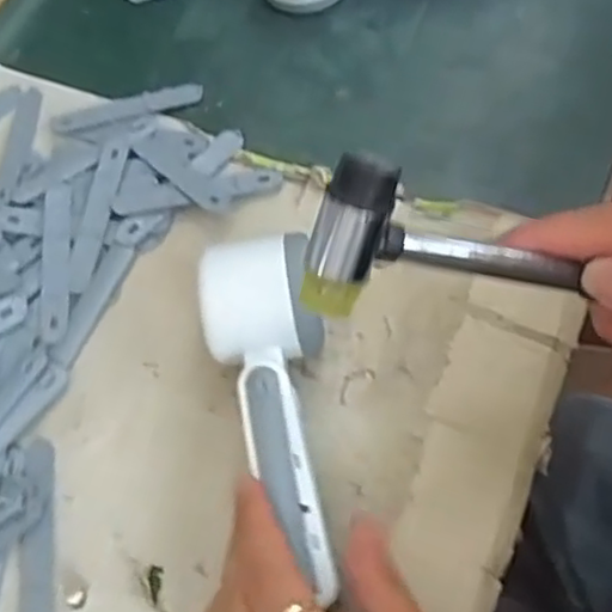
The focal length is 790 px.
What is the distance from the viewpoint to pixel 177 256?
1.400ft

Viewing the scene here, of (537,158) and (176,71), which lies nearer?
(537,158)

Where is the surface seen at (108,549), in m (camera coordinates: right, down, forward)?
(-0.092, 0.112, 0.367)

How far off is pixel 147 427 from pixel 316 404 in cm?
8.4

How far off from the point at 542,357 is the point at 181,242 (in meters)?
0.193

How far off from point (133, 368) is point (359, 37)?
0.814 ft

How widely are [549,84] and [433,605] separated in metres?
0.290

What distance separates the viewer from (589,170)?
43.9 cm

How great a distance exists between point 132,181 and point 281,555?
0.763 feet

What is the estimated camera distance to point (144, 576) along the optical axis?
35.7cm

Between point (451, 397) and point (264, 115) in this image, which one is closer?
point (451, 397)

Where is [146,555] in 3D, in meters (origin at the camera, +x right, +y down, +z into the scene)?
(-0.074, 0.114, 0.366)

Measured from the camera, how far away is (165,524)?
37.3cm

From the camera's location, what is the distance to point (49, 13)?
20.26 inches

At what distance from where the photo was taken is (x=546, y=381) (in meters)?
0.391

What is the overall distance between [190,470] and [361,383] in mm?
93

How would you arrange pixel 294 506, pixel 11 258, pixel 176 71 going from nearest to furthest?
1. pixel 294 506
2. pixel 11 258
3. pixel 176 71

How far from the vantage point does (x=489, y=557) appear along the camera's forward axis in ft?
1.168

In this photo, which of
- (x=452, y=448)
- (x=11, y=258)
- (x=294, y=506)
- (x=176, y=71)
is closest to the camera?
(x=294, y=506)

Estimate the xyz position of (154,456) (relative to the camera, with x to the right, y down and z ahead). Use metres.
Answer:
(-0.074, 0.073, 0.385)

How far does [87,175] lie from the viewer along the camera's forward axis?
448mm

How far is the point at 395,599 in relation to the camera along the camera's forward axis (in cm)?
31.7

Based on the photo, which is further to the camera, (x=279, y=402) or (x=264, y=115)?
(x=264, y=115)
